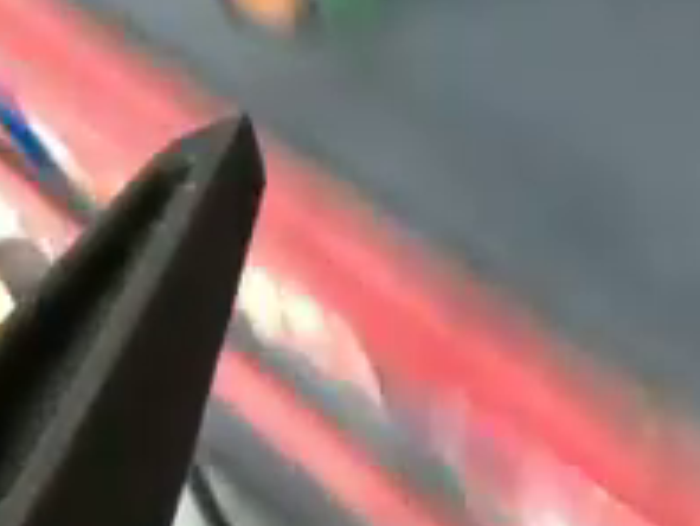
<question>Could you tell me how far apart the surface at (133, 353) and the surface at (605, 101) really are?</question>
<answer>About 240 mm apart.</answer>
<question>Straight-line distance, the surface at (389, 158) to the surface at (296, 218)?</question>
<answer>The distance is about 29 mm.</answer>
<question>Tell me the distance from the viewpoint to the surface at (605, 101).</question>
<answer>The camera is 315 mm from the surface at (605, 101).</answer>
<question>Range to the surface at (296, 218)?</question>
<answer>Looks like 324 mm.</answer>
